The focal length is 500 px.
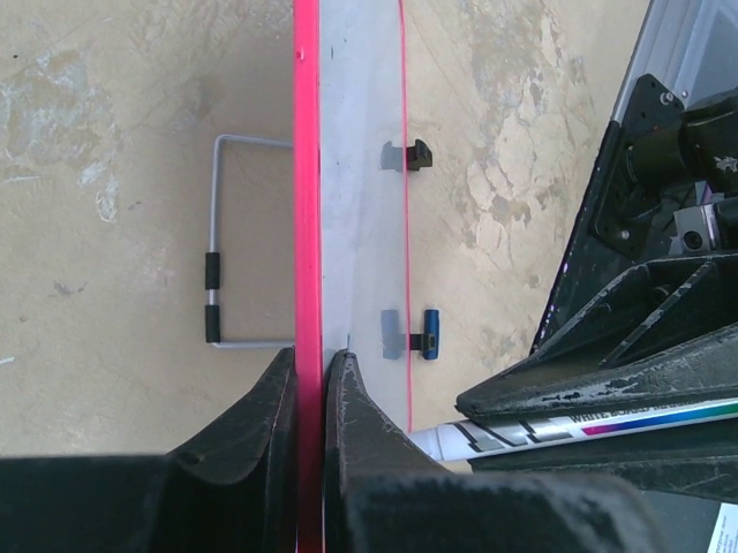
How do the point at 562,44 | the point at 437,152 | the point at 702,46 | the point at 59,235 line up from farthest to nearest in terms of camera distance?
the point at 702,46 > the point at 562,44 > the point at 437,152 > the point at 59,235

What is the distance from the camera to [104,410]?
0.311 metres

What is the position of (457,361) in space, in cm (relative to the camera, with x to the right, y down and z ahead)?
(7.5, 7.3, 42.9)

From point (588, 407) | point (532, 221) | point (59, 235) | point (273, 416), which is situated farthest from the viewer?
point (532, 221)

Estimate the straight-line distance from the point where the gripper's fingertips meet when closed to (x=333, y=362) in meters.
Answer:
0.018

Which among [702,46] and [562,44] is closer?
[562,44]

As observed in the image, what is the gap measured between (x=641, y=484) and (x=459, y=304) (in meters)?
0.321

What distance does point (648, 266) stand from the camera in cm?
15.6

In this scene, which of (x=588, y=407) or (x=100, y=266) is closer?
(x=588, y=407)

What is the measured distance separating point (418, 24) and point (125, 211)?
11.54 inches

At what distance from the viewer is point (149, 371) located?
0.324 meters

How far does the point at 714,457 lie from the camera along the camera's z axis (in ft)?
0.358

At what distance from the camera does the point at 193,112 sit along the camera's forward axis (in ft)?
1.140

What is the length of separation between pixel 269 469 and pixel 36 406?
301 mm

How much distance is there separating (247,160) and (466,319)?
8.89 inches

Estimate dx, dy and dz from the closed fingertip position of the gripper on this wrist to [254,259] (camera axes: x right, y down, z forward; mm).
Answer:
(-69, -38, 212)

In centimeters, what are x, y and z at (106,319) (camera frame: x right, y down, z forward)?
(-17.2, 2.8, 31.5)

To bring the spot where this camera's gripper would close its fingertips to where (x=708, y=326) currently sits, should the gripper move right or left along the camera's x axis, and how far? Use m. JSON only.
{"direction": "right", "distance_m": 0.107}

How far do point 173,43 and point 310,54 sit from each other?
10.93 inches

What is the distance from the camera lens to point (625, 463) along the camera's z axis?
0.117 meters

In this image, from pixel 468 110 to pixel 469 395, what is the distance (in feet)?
1.228

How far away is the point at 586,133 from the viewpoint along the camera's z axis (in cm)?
51.5

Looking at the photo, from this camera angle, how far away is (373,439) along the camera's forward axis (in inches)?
3.27

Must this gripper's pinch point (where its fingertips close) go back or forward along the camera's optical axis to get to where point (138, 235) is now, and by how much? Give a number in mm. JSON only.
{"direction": "forward", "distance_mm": 179}

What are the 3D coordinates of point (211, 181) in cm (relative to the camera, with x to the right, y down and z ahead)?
(-11.3, -6.8, 35.0)

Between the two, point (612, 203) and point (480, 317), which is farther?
point (612, 203)

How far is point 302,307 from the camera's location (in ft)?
0.392
